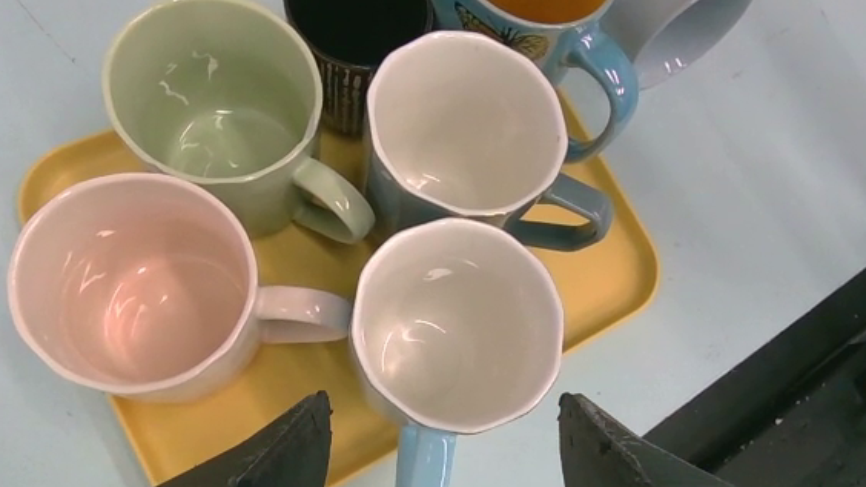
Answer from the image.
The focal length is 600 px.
- Which side of the black mug at pixel 355,9 needs a block so the green mug at pixel 211,82 can't slide sideways into it, right or left, from the camera's view?
A. right
B. left
- B.
- Of two statements, 'the green mug at pixel 211,82 is left of the centre' and 'the green mug at pixel 211,82 is right of the centre', which is false, the first or the second?
A. the first
B. the second
- B.
- After a horizontal mirror of the image, is the black mug at pixel 355,9 found to the right or left of the light blue mug at pixel 542,6?
A. left
B. right
- B.
